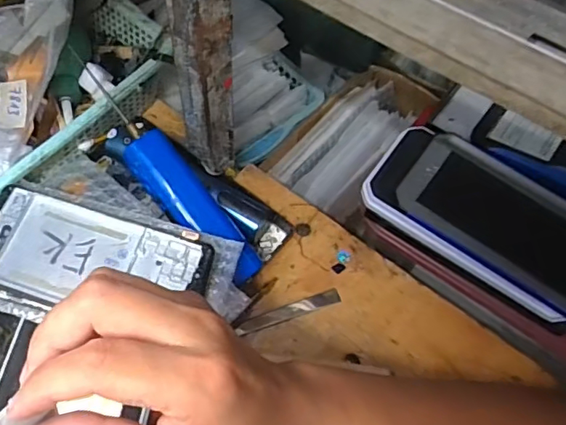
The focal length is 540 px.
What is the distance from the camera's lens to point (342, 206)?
55.2 centimetres

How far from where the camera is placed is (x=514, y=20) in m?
0.24

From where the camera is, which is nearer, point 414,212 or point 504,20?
point 504,20

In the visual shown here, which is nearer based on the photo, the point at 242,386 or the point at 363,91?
the point at 242,386

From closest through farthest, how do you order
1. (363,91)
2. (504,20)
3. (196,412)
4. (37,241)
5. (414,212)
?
(196,412) < (504,20) < (37,241) < (414,212) < (363,91)

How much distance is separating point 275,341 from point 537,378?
181 mm

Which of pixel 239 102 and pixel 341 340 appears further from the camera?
pixel 239 102

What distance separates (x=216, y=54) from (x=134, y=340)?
0.21 meters

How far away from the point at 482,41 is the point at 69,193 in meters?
0.29

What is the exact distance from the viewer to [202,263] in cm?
35.2

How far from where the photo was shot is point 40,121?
0.41 metres

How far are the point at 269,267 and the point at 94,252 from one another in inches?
5.69

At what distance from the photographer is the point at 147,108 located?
1.630ft

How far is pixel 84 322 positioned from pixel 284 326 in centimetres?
22.0

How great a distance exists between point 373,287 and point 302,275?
0.06m

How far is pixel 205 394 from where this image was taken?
0.21 m

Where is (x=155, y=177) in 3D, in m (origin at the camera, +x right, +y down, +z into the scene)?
(-0.097, -0.026, 0.391)

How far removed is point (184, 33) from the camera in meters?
0.34

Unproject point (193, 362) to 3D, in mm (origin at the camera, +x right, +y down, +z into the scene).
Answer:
(-36, 59, 210)

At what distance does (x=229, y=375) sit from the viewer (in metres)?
0.21

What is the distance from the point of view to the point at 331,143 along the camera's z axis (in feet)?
1.98

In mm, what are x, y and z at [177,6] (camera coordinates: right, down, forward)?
(-65, -126, 319)

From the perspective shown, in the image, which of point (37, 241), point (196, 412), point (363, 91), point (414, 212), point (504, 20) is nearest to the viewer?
point (196, 412)
